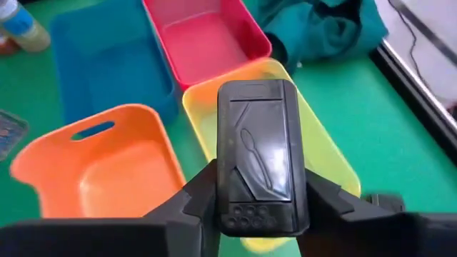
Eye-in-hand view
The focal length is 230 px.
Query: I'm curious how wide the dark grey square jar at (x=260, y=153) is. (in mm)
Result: 30
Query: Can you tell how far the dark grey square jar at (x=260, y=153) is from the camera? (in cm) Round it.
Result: 8
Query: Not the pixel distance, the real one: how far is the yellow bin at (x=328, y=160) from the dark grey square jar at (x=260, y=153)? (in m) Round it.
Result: 0.20
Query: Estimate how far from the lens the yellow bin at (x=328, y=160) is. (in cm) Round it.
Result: 26
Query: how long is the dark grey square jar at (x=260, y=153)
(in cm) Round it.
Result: 6
